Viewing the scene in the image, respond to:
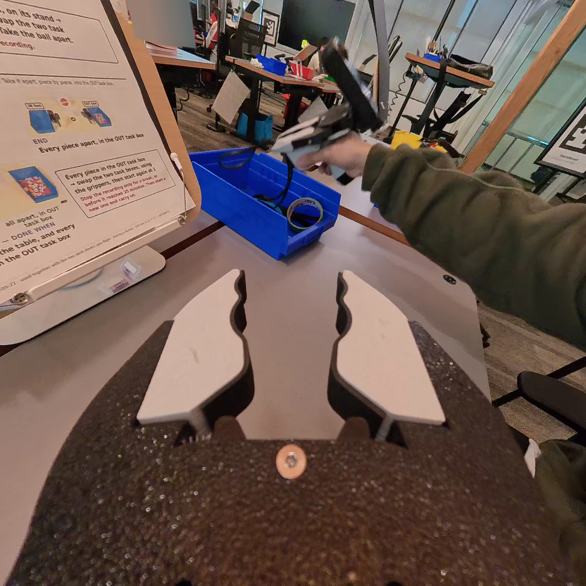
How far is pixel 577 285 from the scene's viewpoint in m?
0.272

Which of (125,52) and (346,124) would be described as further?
(346,124)

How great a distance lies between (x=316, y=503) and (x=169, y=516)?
25 mm

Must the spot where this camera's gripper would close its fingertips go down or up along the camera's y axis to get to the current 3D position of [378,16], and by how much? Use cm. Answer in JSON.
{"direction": "up", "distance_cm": 98.0}

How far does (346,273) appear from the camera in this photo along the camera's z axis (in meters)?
0.120

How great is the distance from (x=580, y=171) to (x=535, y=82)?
2.306 m

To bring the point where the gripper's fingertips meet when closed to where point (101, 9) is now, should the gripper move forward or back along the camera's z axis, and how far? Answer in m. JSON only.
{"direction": "forward", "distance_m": 0.116}

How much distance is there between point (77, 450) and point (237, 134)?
3.915 meters

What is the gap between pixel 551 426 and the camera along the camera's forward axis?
4.249 ft

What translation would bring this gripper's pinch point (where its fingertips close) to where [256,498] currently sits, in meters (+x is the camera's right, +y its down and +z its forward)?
(-0.006, 0.047, -0.099)

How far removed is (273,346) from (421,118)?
3.030m

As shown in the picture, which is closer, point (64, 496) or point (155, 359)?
point (64, 496)

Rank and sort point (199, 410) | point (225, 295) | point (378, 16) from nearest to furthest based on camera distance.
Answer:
point (199, 410) < point (225, 295) < point (378, 16)

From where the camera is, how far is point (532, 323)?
0.333 metres

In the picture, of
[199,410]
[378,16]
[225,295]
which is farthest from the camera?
[378,16]

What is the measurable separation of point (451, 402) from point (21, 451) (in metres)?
0.348

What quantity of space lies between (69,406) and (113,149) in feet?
0.924

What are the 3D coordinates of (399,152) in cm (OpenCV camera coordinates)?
(15.6, -20.5, 35.9)

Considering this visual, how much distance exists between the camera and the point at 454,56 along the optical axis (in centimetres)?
208.2

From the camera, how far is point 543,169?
426.2 centimetres

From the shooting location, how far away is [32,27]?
0.709 ft

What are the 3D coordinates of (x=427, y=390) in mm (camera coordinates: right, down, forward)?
(37, 26, 67)

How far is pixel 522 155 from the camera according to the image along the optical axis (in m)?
4.675

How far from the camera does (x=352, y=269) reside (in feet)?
1.800

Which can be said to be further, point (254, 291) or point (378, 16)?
point (378, 16)

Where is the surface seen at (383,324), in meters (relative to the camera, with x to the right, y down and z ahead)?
(0.033, 0.012, 0.089)

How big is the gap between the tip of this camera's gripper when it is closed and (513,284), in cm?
33.5
